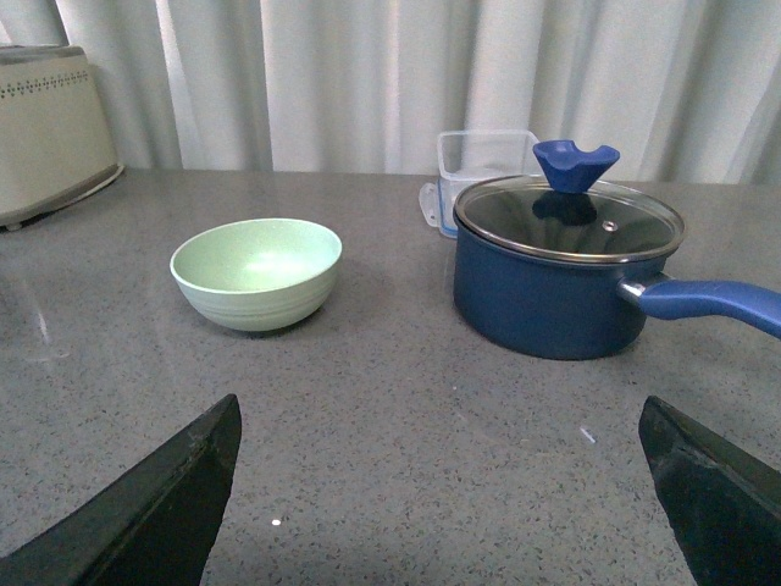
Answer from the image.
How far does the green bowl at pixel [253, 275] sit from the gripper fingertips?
374 mm
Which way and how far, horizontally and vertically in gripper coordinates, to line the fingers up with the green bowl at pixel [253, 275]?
left 136 mm; down 135 mm
